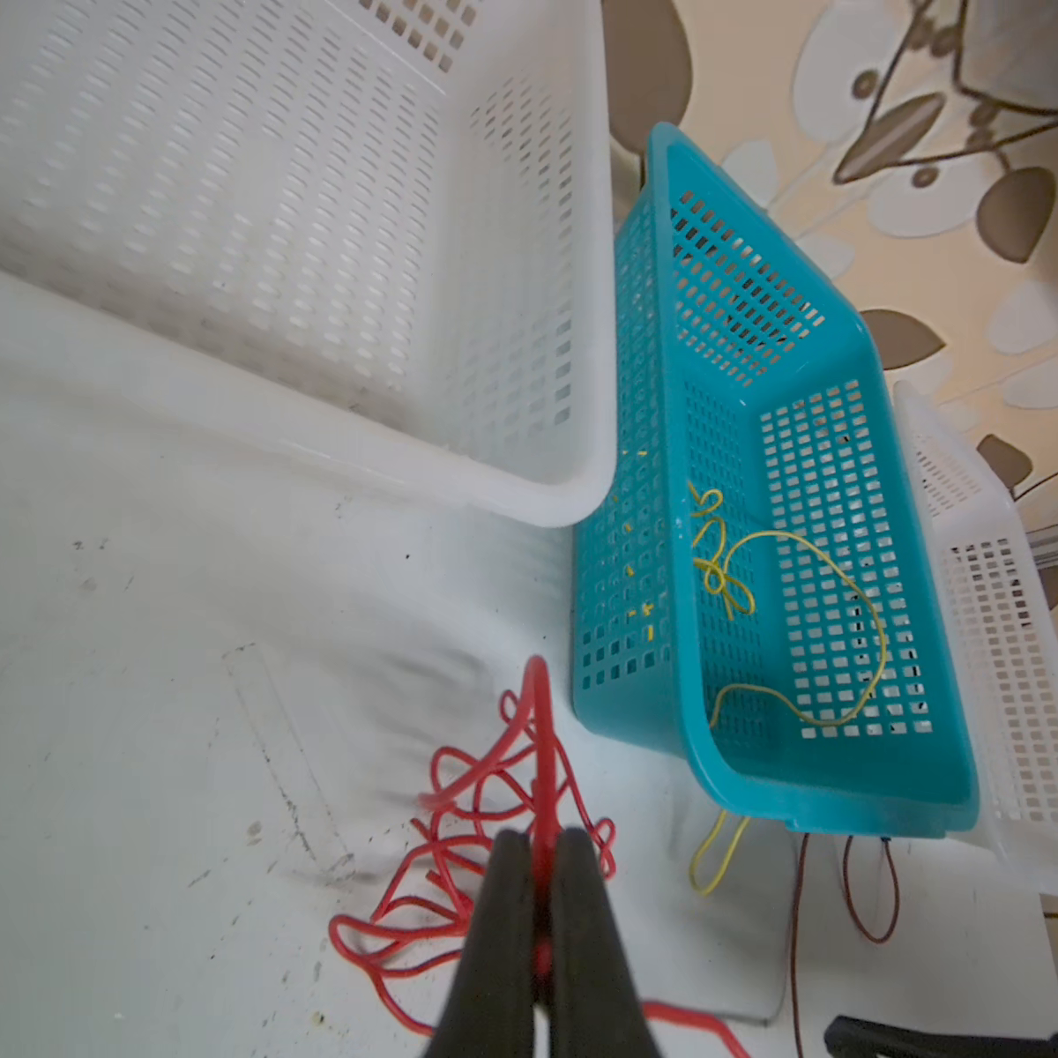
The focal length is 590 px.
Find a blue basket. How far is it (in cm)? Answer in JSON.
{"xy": [748, 361], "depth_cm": 48.6}
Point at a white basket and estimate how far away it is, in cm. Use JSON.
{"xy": [1041, 824], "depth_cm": 49.9}
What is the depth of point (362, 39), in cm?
34.7
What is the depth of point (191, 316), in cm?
24.0
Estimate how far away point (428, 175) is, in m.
0.35
